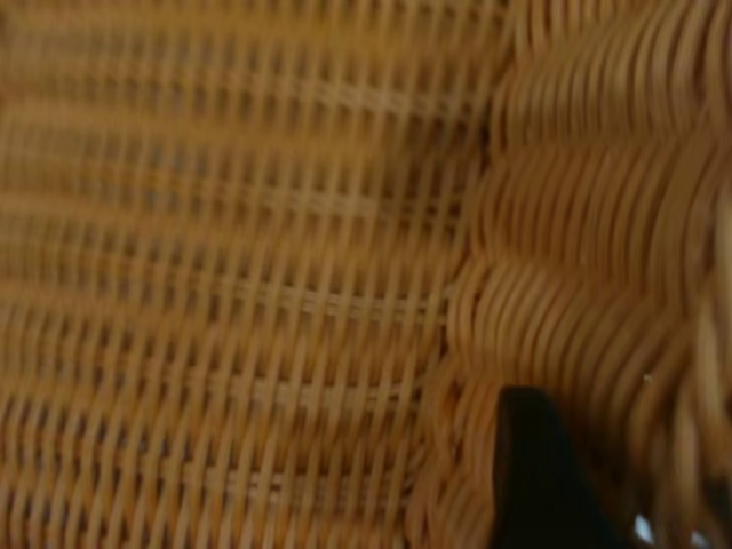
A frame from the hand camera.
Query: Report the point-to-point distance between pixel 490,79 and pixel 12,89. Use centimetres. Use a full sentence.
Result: distance from pixel 490,79 to pixel 12,89 is roughly 11.4 centimetres
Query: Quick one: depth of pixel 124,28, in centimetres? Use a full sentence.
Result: The distance between the lens and pixel 124,28 is 16.4 centimetres.
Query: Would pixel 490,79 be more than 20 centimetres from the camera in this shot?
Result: No.
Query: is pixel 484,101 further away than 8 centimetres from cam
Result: Yes.
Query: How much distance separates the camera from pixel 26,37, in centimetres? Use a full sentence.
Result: From the viewpoint of this photo, pixel 26,37 is 16.8 centimetres away.
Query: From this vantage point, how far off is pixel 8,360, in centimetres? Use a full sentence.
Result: The image puts pixel 8,360 at a depth of 17.7 centimetres.
